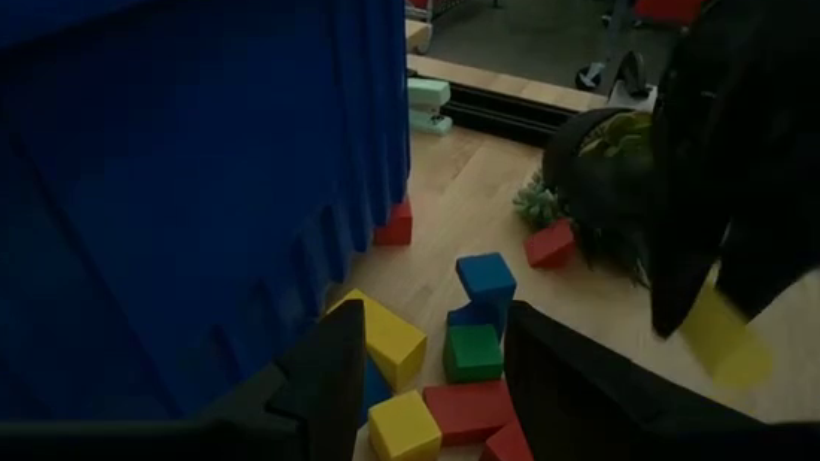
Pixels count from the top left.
the yellow block seen at [401, 425] relative to gripper: Left 1 cm / down 12 cm / forward 11 cm
offset from gripper axis to the small toy plant seen at [588, 188]: Right 8 cm / up 0 cm
approach-axis distance from the gripper tips to the small toy plant seen at [588, 188]: 12 cm
jaw tips to the blue bin seen at [163, 160] forward along the gripper's axis: 6 cm
the blue bin seen at [163, 160] lateral side relative to the gripper: Left
